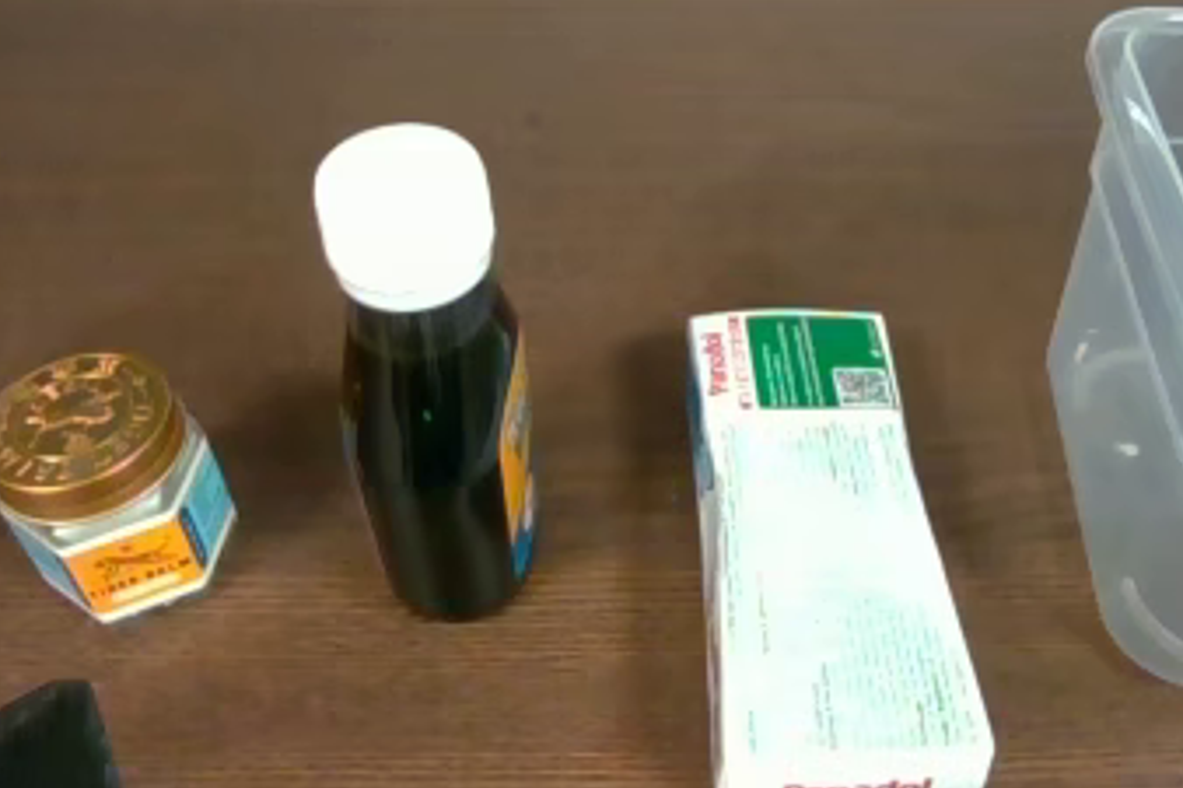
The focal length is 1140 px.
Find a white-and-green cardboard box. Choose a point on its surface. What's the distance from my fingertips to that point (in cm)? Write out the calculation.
Where the fingertips would meet: at (667, 738), depth ≈ 9.5 cm
White-and-green cardboard box: at (831, 562), depth ≈ 24.0 cm
Forward = object depth - fingertip depth = 24.0 - 9.5 = 14.5 cm
Right of the fingertips ≈ 3.3 cm
Down from the fingertips ≈ 1.4 cm
Distance = √(forward² + right² + down²) = √(14.5² + 3.3² + 1.4²) = 14.9 cm
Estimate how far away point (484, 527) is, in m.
0.240
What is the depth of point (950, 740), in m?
0.215
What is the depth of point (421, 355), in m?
0.205
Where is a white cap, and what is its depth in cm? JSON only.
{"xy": [407, 218], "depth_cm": 19.4}
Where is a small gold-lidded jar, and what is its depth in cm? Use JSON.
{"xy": [99, 481], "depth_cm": 22.8}
